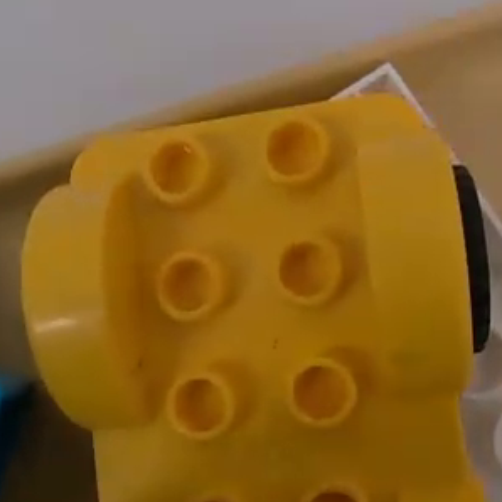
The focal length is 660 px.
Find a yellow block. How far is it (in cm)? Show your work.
Location: (245, 283)
Opposite edges: (96, 463), (459, 418)
Size in the image = sqrt((459 - 96)^2 + (463 - 418)^2) = 366 px
Real size ≈ 4.5 cm
Distance from the camera = focal length * real size / size in the image = 660 * 4.5 / 366 = 8.1 cm
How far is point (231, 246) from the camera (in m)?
0.081
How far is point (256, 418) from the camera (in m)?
0.080
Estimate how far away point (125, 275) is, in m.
0.077
